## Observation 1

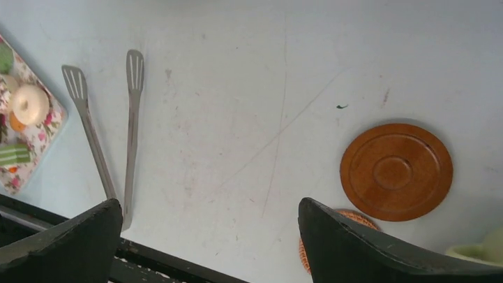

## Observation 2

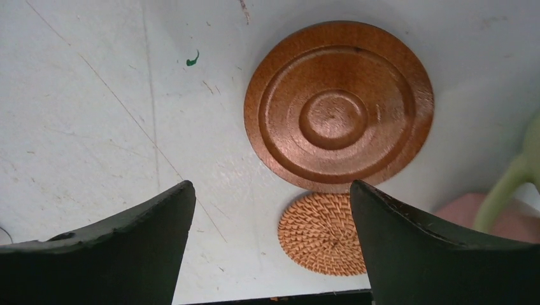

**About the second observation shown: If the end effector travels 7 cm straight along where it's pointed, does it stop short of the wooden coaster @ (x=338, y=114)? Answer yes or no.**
no

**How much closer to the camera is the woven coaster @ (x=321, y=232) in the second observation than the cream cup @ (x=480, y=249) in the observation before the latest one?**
8.3 cm

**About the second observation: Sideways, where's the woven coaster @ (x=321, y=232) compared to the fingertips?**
4.2 cm right

